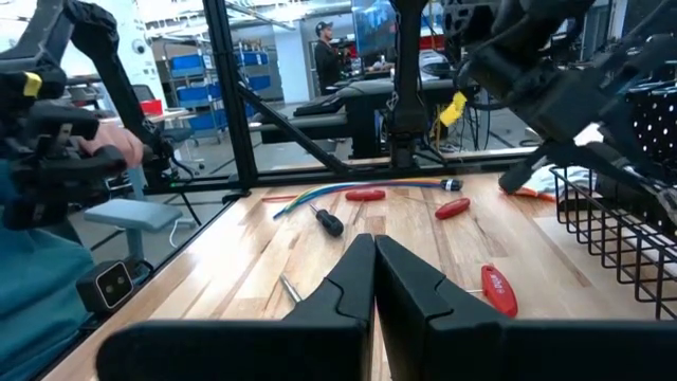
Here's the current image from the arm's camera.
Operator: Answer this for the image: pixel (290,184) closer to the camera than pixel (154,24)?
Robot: Yes
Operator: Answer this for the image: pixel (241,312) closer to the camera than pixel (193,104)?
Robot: Yes
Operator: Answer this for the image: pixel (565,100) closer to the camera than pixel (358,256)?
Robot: No
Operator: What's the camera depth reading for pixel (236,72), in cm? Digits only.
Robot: 72
